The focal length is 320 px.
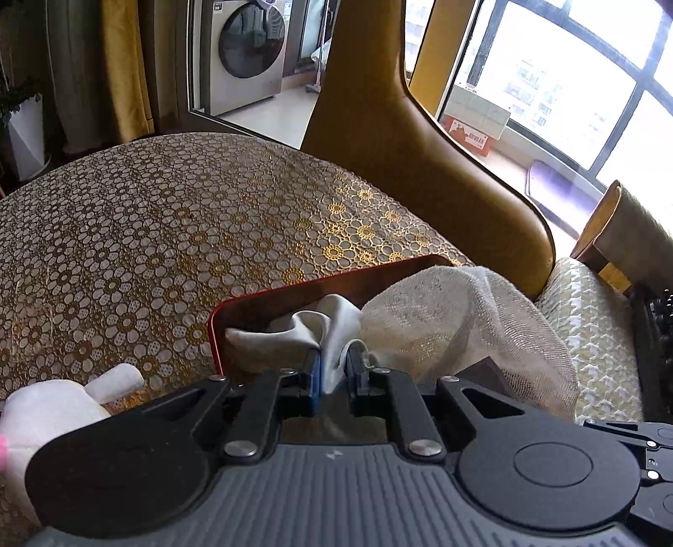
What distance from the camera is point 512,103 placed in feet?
5.300

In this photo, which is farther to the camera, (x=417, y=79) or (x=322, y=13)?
(x=322, y=13)

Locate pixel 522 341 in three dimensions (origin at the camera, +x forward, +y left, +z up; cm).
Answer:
(12.9, -9.1, -3.0)

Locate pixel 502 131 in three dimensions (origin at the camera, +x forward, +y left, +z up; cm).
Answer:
(155.7, -102.4, 88.8)

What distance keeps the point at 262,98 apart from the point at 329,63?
130.2 cm

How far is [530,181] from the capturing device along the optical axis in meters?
1.574

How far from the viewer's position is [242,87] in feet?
4.647

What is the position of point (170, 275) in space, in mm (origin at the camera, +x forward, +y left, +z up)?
(244, 139, 3)

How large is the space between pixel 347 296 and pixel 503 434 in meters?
0.158

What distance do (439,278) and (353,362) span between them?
6.1cm

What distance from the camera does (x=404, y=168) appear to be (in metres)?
0.554

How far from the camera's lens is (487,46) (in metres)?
1.429

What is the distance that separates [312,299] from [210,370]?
90 mm

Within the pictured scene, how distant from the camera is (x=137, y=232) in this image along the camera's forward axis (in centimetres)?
26.6

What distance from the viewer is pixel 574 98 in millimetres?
1322

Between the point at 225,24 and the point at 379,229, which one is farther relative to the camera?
the point at 225,24

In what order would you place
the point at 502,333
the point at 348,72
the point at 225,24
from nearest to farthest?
the point at 502,333
the point at 348,72
the point at 225,24

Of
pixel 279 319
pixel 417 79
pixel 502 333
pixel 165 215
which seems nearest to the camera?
pixel 502 333

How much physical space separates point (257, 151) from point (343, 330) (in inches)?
12.58

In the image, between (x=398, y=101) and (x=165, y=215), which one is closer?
(x=165, y=215)

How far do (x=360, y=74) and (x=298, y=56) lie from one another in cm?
164.6

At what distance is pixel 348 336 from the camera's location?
0.459 feet

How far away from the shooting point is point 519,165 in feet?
5.741
